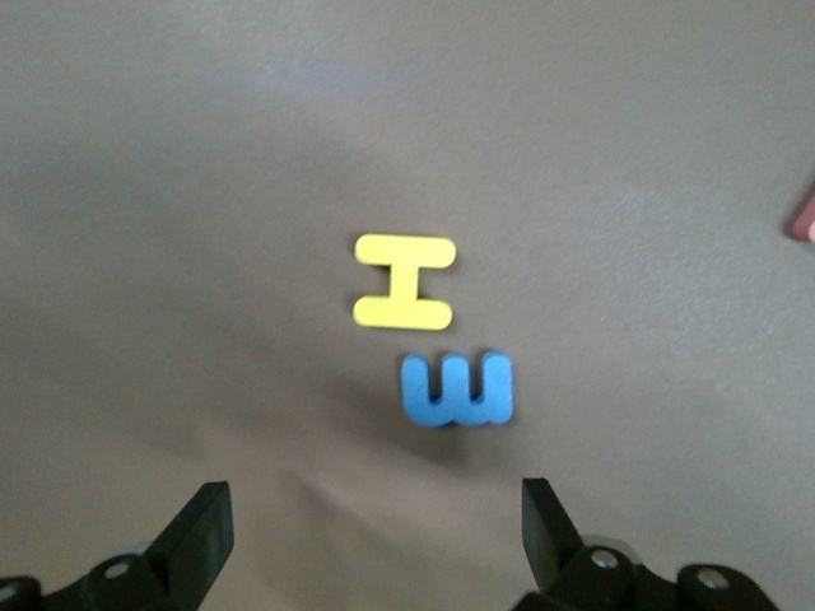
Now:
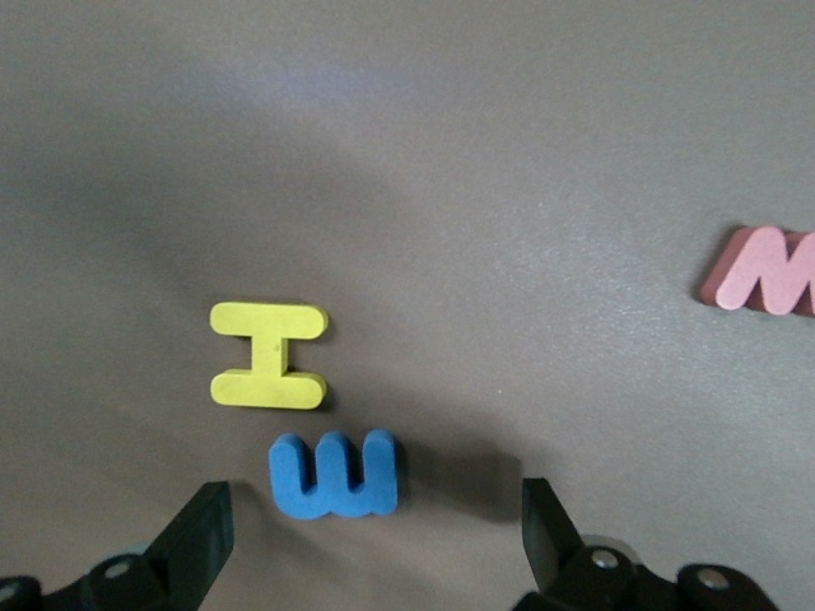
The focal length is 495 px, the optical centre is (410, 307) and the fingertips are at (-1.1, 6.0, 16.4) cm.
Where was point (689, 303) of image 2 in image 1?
[780, 239]
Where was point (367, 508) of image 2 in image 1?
[485, 418]
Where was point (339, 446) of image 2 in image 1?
[462, 364]
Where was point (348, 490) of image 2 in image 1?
[469, 402]
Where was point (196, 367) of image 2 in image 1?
[340, 293]
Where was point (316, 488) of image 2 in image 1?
[441, 399]
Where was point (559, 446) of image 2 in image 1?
[654, 368]
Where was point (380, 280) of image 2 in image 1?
[500, 217]
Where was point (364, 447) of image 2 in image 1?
[484, 365]
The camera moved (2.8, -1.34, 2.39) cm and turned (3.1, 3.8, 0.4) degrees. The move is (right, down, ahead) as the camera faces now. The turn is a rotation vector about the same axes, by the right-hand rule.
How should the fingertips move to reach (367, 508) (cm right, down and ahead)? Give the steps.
Match in image 1: (485, 418)
Lens distortion: small
Without the rotation = (485, 418) rotated by (-3.1, -3.8, -0.4) degrees = (453, 445)
Parallax in x = 453 − 367 = 86 px
Pixels from centre = 453 − 410 = 43 px
Depth = (focal length × move right − pixels from centre × move ahead) / parallax = (495 × 2.8 − 43 × 2.39) / 86 = (1386 − 102.77) / 86 = 1283.23 / 86 = 14.9 cm
Right of the camera = (x − centre x) × depth / focal length = (367 − 410) × 14.9 / 495 = -1.3 cm
Down from the camera = (y − centre y) × depth / focal length = (508 − 307) × 14.9 / 495 = 6.1 cm
Offset = (right, down, depth) − fingertips = (-1.3, 6.1, 14.9) − (-1.1, 6.0, 16.4) = (-0.2, 0.1, -1.5) cm
Between the fingers? yes
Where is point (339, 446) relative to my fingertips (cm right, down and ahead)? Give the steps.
Match in image 1: (462, 364)
Lens distortion: small
Without the rotation = (462, 364) rotated by (-3.1, -3.8, -0.4) degrees = (430, 391)
Parallax in x = 430 − 339 = 91 px
Pixels from centre = 430 − 410 = 20 px
Depth = (focal length × move right − pixels from centre × move ahead) / parallax = (495 × 2.8 − 20 × 2.39) / 91 = (1386 − 47.8) / 91 = 1338.2 / 91 = 14.7 cm
Right of the camera = (x − centre x) × depth / focal length = (339 − 410) × 14.7 / 495 = -2.1 cm
Down from the camera = (y − centre y) × depth / focal length = (446 − 307) × 14.7 / 495 = 4.1 cm
Offset = (right, down, depth) − fingertips = (-2.1, 4.1, 14.7) − (-1.1, 6.0, 16.4) = (-1.0, -1.9, -1.7) cm
Between the fingers? no
